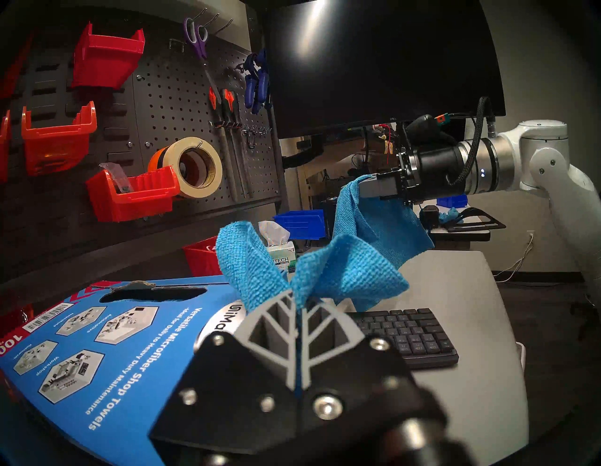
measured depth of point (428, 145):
28.5 cm
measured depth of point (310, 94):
56.2 cm
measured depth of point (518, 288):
177.7 cm
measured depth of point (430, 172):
27.8 cm
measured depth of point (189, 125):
52.6 cm
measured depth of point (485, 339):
30.0 cm
